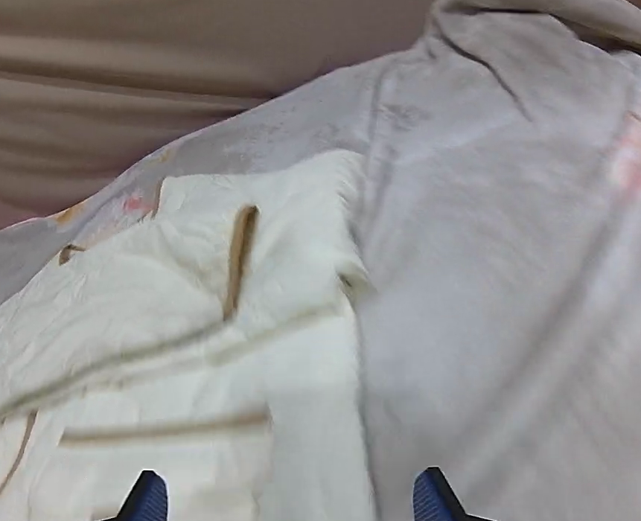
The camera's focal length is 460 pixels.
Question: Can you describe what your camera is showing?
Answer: A cream garment with brown trim lies on a pale grey cloth with faint pinkish patches, with a brown fabric surface behind and two dark blue gripper tips at the bottom edge.

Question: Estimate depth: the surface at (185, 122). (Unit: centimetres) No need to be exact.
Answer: 68

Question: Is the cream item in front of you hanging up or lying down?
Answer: It is lying down on the grey cloth, with part of it folded over.

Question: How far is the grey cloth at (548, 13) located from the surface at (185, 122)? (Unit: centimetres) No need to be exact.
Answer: 53

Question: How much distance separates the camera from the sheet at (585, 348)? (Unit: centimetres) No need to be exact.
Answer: 18

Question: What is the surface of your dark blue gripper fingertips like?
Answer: The fingertips have a ridged surface with fine parallel lines.

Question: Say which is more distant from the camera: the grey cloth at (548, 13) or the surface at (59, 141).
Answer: surface at (59, 141)

